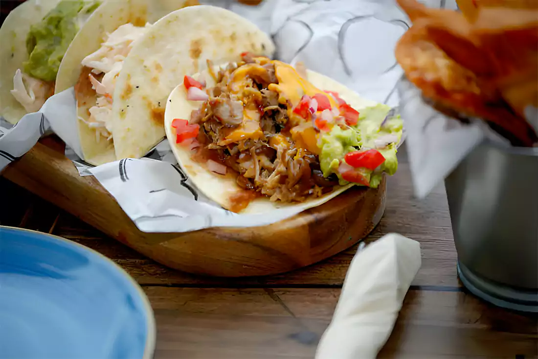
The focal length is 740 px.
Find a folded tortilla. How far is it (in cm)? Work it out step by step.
Location: (229, 183)
Edges: (176, 155), (376, 104)
Span in pixels = √((376 − 176)² + (155 − 104)²) = 206 px
Real span ≈ 12.6 cm
Depth = focal length × real span / span in pixels = 740 × 12.6 / 206 = 45.3 cm
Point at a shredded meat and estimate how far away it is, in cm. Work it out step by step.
Location: (257, 151)
Edges: (213, 74), (301, 201)
Span in pixels = √((301 − 213)² + (201 − 74)²) = 155 px
Real span ≈ 9.4 cm
Depth = focal length × real span / span in pixels = 740 × 9.4 / 155 = 44.9 cm
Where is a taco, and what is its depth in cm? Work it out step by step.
Location: (278, 135)
Edges: (165, 123), (395, 149)
Span in pixels = √((395 − 165)² + (149 − 123)²) = 231 px
Real span ≈ 14.2 cm
Depth = focal length × real span / span in pixels = 740 × 14.2 / 231 = 45.5 cm
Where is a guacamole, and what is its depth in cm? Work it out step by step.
Location: (362, 141)
Edges: (321, 165), (402, 123)
Span in pixels = √((402 − 321)² + (165 − 123)²) = 91 px
Real span ≈ 5.4 cm
Depth = focal length × real span / span in pixels = 740 × 5.4 / 91 = 43.9 cm
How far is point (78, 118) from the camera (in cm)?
47.9
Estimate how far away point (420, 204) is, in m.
0.457
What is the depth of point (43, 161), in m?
0.459
